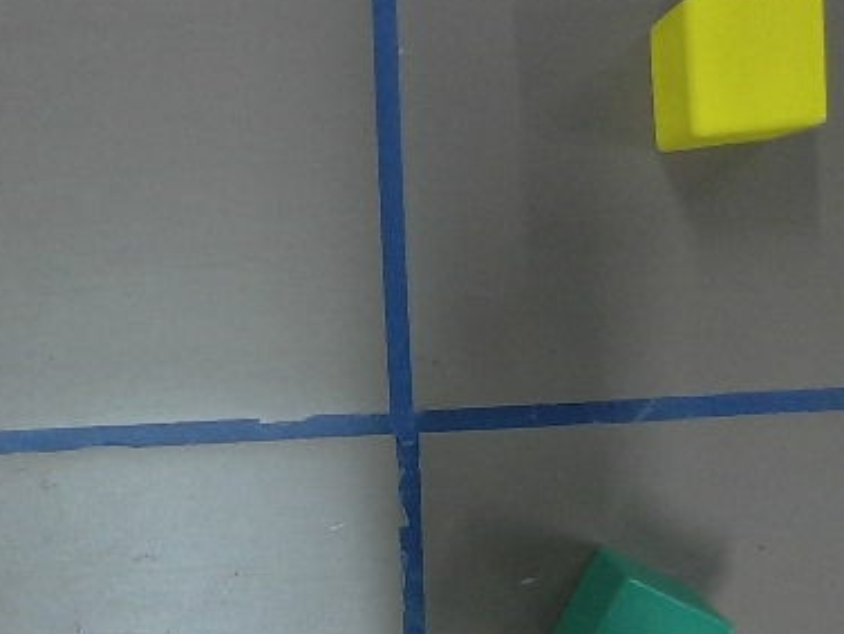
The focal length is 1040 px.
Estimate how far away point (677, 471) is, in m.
0.452
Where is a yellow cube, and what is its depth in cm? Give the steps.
Pixel: (739, 57)
Edge pixels: (651, 76), (825, 57)
Span in the image = sqrt((825 - 651)**2 + (76 - 57)**2) = 175 px
Actual span ~ 6.3 cm
Distance = focal length * actual span / span in the image = 1040 * 6.3 / 175 = 37.4 cm
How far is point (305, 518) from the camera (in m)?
0.458
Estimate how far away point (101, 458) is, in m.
0.454
